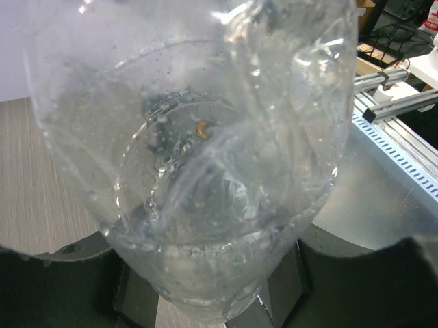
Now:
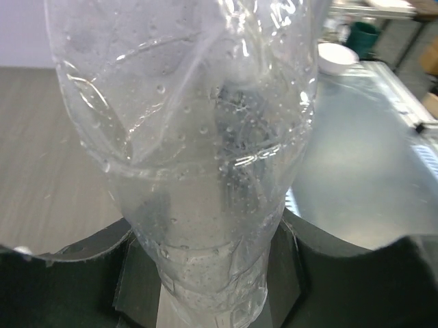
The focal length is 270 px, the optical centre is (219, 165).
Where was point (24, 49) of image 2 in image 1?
out of view
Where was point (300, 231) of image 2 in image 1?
on the gripper
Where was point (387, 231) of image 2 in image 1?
[331, 190]
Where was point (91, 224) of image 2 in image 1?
hidden
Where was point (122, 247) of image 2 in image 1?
on the gripper
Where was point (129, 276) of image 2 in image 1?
on the gripper
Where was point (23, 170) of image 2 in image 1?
out of view
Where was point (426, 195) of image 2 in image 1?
[356, 147]
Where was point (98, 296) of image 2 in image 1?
on the gripper
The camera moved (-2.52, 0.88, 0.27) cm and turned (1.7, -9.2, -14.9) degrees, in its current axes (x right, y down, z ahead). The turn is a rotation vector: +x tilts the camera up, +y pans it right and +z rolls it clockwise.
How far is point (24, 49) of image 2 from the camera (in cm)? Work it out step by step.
In image 1: out of view, so can't triangulate
Depth ≈ 64.3 cm
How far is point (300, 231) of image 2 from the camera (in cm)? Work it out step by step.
In image 1: it moves with the camera, so can't triangulate
Depth ≈ 9.1 cm
